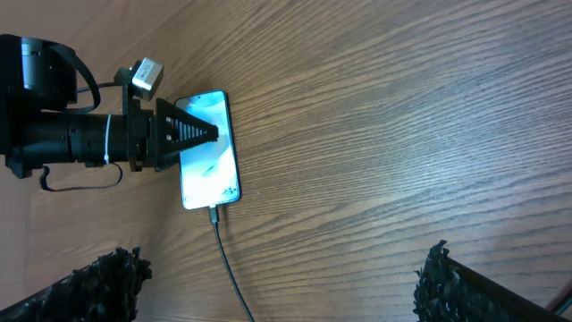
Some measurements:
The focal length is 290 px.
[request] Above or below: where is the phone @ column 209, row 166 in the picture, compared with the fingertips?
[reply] Above
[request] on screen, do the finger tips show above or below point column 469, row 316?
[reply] Above
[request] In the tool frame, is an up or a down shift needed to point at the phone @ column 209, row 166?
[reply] Down
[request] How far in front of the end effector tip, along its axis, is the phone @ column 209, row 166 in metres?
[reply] About 0.273 meters
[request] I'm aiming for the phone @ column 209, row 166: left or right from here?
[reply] Left
